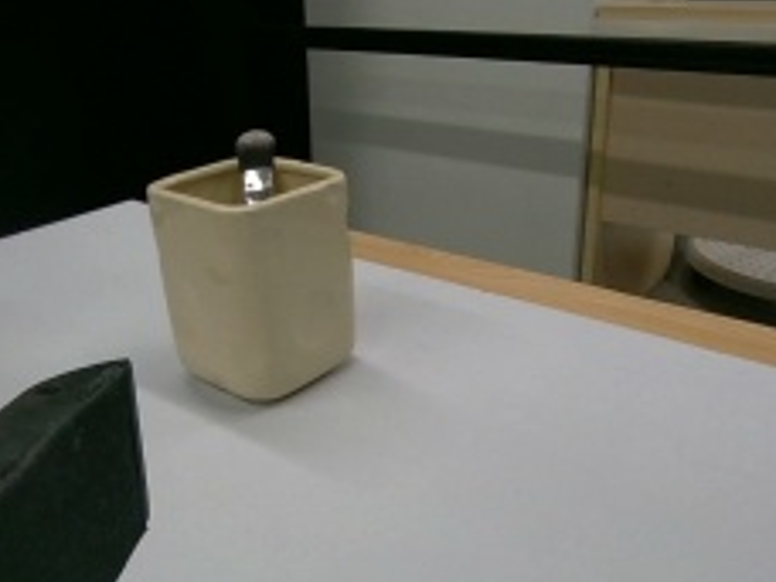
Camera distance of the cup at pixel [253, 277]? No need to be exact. about 0.34 m
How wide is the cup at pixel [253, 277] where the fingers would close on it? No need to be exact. about 0.09 m
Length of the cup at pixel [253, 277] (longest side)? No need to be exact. about 0.14 m
